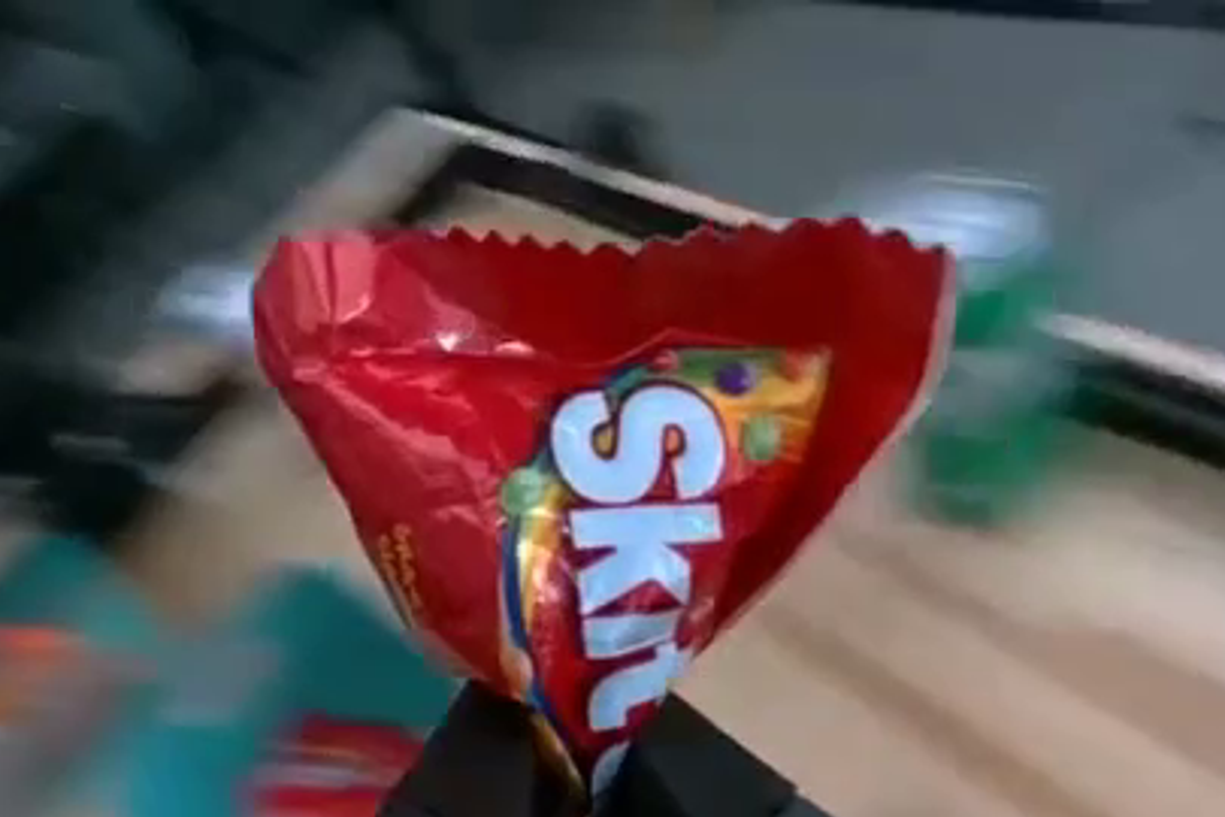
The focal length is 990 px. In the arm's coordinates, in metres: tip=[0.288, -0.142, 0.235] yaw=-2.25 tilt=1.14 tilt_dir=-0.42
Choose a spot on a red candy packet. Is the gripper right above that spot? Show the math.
Red candy packet: pixel (603, 419)
Spot straight below the gripper: (585, 711)
Offset right in the image ~ 0.016 m
Offset up in the image ~ 0.013 m
Image right, in the arm's axes = (cos(yaw), sin(yaw)) = (cos(-2.25), sin(-2.25)) = (-0.628, -0.778)
Image up, in the arm's axes = (-sin(yaw), cos(yaw)) = (0.778, -0.628)
Move = offset right * image right + offset up * image up = 0.016 * (-0.628, -0.778) + 0.013 * (0.778, -0.628) = (0.000, -0.021) m
New position = tip + move = (0.288, -0.142) + (0.000, -0.021) = (0.288, -0.163) m
Distance to move = sqrt(0.000**2 + (-0.021)**2) = 0.021 m
Lined up (within 0.02 m)? 0.021 >= 0.02, so no
